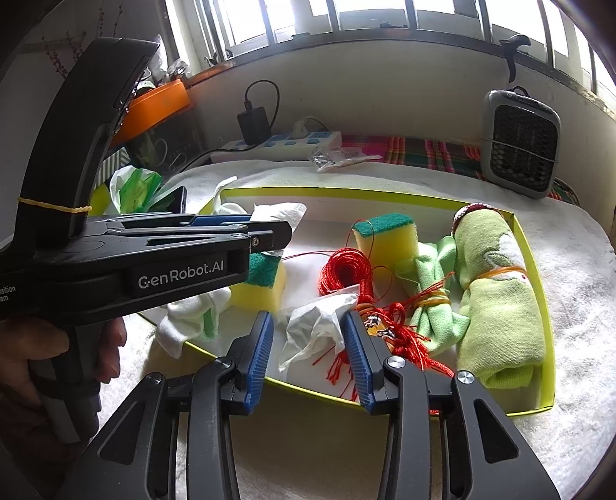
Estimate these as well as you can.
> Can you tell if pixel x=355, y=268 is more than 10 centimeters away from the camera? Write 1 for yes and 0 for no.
1
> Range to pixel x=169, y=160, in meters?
Estimated at 0.474 meters.
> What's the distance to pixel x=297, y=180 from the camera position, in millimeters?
Approximately 276 millimeters.
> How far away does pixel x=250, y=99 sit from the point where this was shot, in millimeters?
The camera is 429 millimeters from pixel x=250, y=99.
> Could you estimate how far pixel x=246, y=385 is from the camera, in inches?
Depth: 2.8 inches.
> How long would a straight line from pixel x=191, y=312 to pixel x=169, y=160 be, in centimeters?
Approximately 52.3 centimeters.
